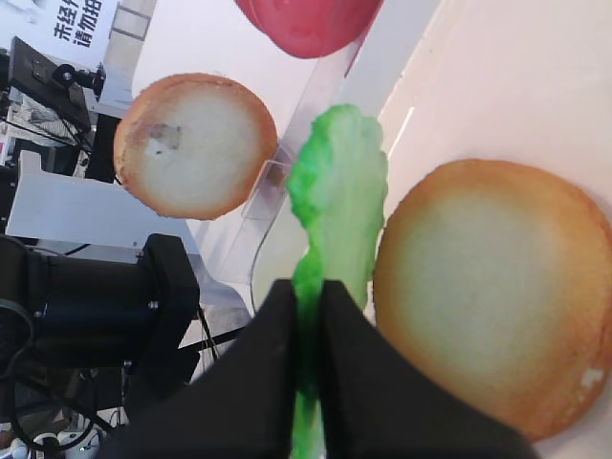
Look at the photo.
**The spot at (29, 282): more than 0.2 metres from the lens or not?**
Yes

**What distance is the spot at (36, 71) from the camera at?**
About 1.051 metres

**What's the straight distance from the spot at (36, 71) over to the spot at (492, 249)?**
About 1.157 metres

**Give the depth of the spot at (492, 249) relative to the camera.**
About 0.173 metres

